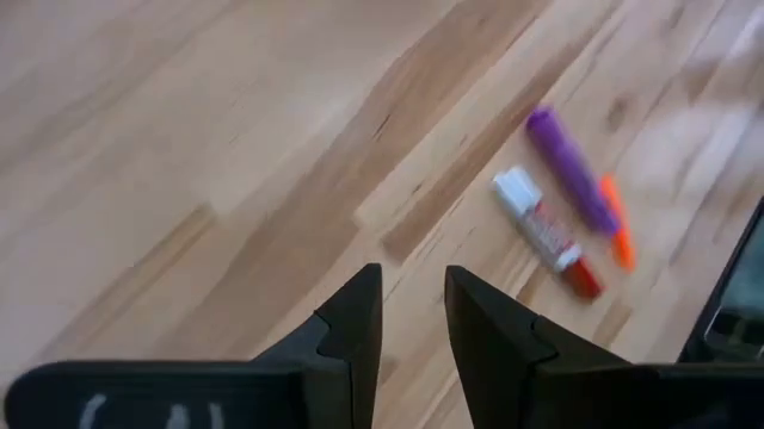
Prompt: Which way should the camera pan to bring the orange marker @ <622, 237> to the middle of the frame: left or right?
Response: right

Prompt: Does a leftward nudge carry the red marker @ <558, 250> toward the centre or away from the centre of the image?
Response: toward the centre

